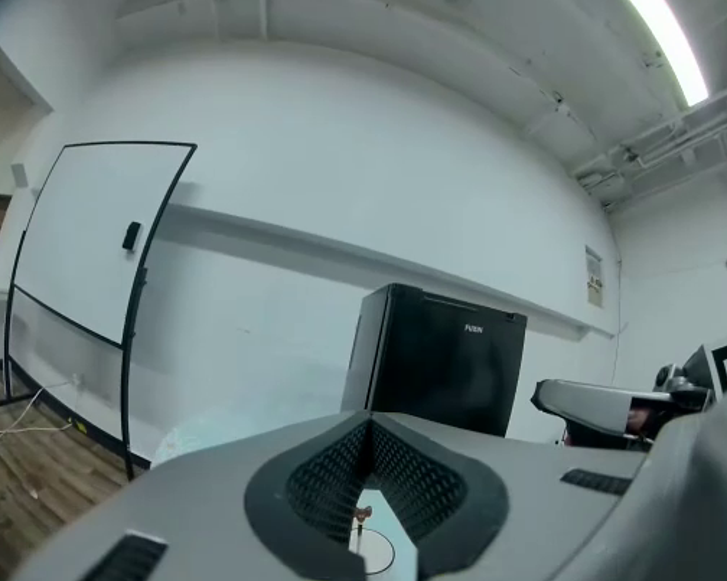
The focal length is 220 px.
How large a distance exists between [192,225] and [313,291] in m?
0.730

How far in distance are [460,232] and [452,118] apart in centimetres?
91.1

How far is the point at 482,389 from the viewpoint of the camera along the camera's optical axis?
45.6 centimetres

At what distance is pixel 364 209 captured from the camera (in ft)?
3.279

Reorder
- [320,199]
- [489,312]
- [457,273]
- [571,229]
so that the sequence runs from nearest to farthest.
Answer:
[489,312] → [320,199] → [457,273] → [571,229]

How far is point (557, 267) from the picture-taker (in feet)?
4.192

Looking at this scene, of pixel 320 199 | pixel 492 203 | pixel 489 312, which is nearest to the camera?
pixel 489 312

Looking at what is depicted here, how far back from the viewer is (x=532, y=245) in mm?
1234

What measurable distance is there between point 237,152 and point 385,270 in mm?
968

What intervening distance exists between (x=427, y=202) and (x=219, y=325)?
1.201 metres

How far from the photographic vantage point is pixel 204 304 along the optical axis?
923mm

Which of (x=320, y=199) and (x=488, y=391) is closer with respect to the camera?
(x=488, y=391)

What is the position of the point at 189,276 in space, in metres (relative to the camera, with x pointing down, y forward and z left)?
(-0.078, 0.923, 0.853)

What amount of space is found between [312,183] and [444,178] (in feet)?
2.428

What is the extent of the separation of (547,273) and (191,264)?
7.067ft

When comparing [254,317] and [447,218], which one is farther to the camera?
[447,218]

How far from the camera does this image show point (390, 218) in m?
1.021

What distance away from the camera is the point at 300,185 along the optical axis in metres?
0.951

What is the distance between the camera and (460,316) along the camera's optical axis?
465 millimetres

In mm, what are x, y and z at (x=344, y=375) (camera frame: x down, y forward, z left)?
(412, 1009, 97)

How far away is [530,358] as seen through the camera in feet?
4.138

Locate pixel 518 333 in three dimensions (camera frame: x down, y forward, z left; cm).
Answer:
(11.3, 49.5, -41.2)
